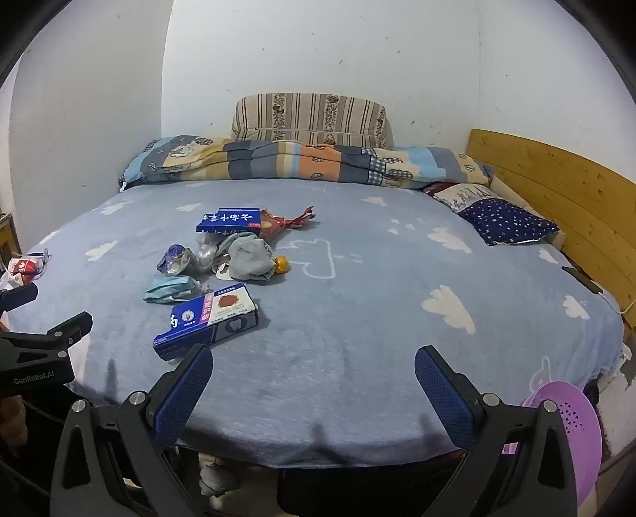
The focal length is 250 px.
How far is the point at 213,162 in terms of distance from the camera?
91.9 centimetres

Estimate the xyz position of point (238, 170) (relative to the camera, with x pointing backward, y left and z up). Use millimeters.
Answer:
(-934, 317, 439)

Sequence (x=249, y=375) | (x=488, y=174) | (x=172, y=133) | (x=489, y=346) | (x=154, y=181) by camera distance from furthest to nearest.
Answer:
(x=172, y=133)
(x=154, y=181)
(x=488, y=174)
(x=489, y=346)
(x=249, y=375)

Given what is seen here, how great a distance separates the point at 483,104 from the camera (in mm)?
941

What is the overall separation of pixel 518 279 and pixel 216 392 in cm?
59.9

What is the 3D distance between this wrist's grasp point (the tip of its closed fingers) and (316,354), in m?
0.139

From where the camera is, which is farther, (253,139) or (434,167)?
(253,139)

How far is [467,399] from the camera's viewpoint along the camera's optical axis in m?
0.063

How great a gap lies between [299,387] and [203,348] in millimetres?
160

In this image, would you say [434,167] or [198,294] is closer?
[198,294]

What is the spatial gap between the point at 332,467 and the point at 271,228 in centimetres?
39.3

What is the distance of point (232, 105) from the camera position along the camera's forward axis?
42.41 inches

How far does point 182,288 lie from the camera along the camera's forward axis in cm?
28.2

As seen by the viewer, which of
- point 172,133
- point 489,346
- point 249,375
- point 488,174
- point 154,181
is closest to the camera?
point 249,375

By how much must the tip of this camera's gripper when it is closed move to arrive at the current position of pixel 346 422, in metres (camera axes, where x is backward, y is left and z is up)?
(-0.078, -0.031, -0.110)

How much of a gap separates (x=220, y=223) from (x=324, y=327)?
23.2cm

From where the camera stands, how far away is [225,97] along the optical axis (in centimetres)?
104.7

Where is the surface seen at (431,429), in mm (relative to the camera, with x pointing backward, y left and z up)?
(-203, -128, -169)

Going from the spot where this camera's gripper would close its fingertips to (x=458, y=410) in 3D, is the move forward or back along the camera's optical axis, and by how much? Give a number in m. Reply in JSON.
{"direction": "back", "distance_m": 0.065}

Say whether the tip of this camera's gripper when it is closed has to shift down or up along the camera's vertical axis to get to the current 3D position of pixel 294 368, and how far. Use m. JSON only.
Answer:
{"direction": "down", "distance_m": 0.063}

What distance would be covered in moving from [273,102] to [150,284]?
3.646ft

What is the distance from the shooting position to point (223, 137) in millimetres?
1181

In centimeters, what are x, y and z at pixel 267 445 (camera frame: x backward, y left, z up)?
(-19.6, 4.6, -17.0)

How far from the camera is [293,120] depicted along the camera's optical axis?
1.030 meters

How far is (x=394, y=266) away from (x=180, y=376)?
390mm

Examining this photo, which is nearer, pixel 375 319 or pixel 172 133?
pixel 375 319

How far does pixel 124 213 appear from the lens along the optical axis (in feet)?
1.972
